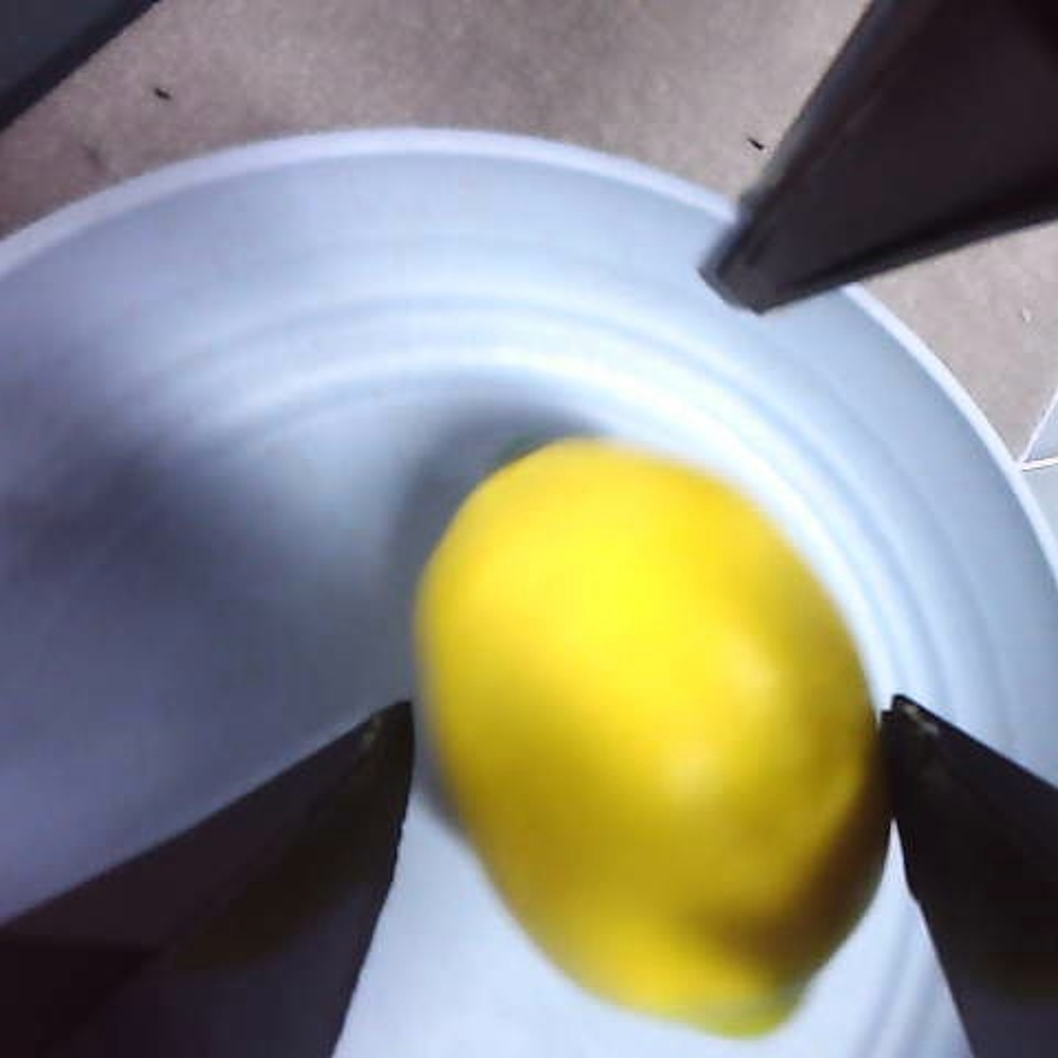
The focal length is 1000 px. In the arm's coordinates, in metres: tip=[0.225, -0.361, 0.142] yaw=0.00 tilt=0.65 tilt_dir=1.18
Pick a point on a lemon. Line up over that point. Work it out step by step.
Lemon: pixel (649, 726)
Where the gripper would land: (650, 732)
Gap right in the image ~ -0.005 m
Gap up in the image ~ 0.000 m
Image right, in the arm's axes = (cos(yaw), sin(yaw)) = (cos(0.00), sin(0.00)) = (1.000, 0.000)
Image up, in the arm's axes = (-sin(yaw), cos(yaw)) = (0.000, 1.000)
Move = gap right * image right + gap up * image up = -0.005 * (1.000, 0.000) + 0.000 * (0.000, 1.000) = (-0.005, 0.000) m
New position = tip + move = (0.225, -0.361) + (-0.005, 0.000) = (0.220, -0.361) m
Length of the move = sqrt((-0.005)**2 + 0.000**2) = 0.005 m
Lined up before the move (within 0.02 m)? 0.005 < 0.02, so yes
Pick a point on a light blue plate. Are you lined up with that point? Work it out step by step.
Light blue plate: pixel (153, 444)
Where the gripper would land: (650, 732)
Gap right in the image ~ -0.078 m
Gap up in the image ~ 0.057 m
Image right, in the arm's axes = (cos(yaw), sin(yaw)) = (cos(0.00), sin(0.00)) = (1.000, 0.000)
Image up, in the arm's axes = (-sin(yaw), cos(yaw)) = (0.000, 1.000)
Move = gap right * image right + gap up * image up = -0.078 * (1.000, 0.000) + 0.057 * (0.000, 1.000) = (-0.078, 0.057) m
New position = tip + move = (0.225, -0.361) + (-0.078, 0.057) = (0.147, -0.304) m
Length of the move = sqrt((-0.078)**2 + 0.057**2) = 0.097 m
Lined up (within 0.02 m)? 0.097 >= 0.02, so no
